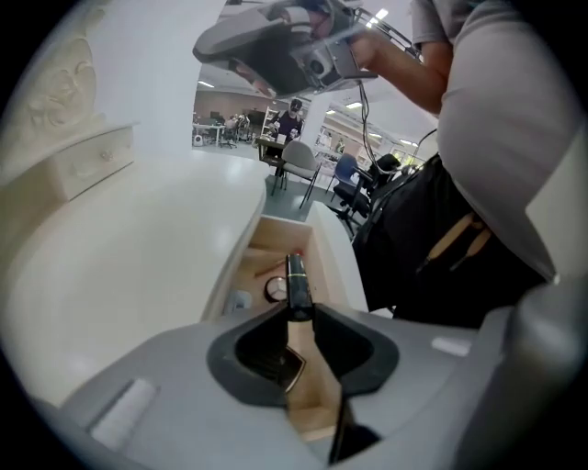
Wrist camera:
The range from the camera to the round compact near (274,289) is 23 centimeters.
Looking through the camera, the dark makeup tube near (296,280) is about 12 centimeters away.
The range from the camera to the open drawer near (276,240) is 30 centimeters.
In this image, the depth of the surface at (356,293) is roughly 16 centimeters.
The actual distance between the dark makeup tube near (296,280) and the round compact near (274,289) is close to 14 centimeters.
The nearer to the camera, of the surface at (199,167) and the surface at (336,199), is the surface at (199,167).
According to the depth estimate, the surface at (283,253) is 32 centimeters from the camera.
